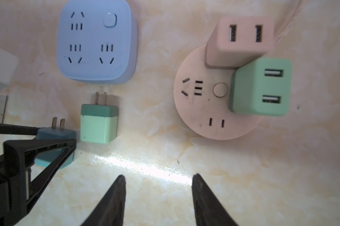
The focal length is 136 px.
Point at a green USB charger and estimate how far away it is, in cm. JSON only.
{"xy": [261, 86], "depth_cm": 10.0}
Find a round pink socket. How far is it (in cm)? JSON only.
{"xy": [202, 109], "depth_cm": 14.8}
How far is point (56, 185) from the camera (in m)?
0.203
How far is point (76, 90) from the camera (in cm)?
20.1
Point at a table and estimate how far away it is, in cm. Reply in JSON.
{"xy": [238, 173], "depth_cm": 17.0}
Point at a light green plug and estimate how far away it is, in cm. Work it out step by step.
Location: (99, 124)
Edge pixels: (80, 116), (117, 119)
Apparent span = sqrt((117 - 80)^2 + (119 - 116)^2) = 37 px
Actual span ≈ 4.5 cm
Distance from the camera = focal length * actual span / apparent span = 136 * 4.5 / 37 = 16.5 cm
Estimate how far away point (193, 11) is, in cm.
18.0
